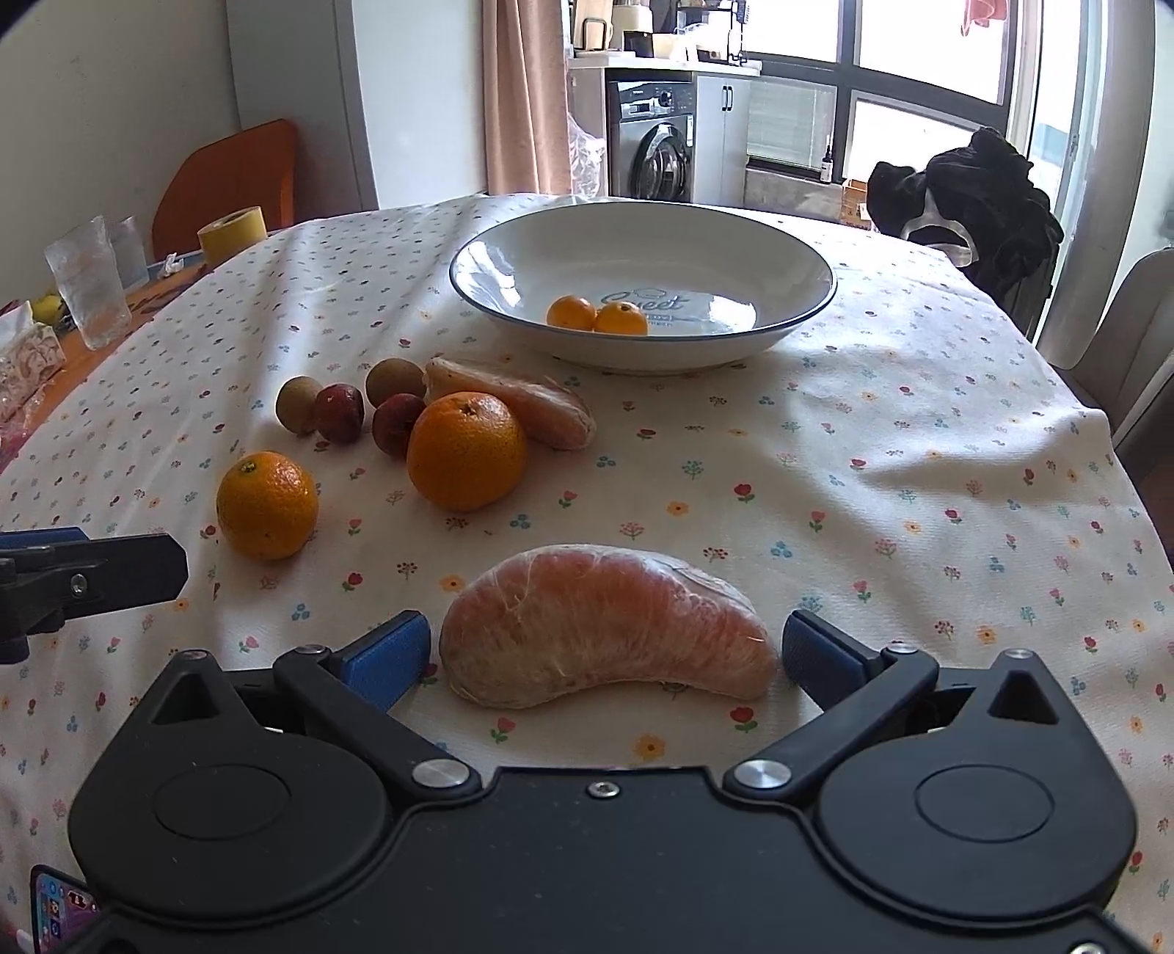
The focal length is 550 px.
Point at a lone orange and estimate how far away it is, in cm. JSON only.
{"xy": [266, 505], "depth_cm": 16.0}
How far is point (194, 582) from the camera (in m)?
0.17
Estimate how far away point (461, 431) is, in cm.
17.7
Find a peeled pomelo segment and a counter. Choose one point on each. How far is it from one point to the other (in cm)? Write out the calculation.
Peeled pomelo segment: at (610, 624), depth ≈ 14.1 cm
Counter: at (918, 441), depth ≈ 21.8 cm
Gap in the image plane ≈ 15.1 cm
Depth gap = 21.8 - 14.1 = 7.7 cm
Distance = √(gap in the image plane² + depth gap²) = √(15.1² + 7.7²) = 16.9 cm
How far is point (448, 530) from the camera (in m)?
0.19
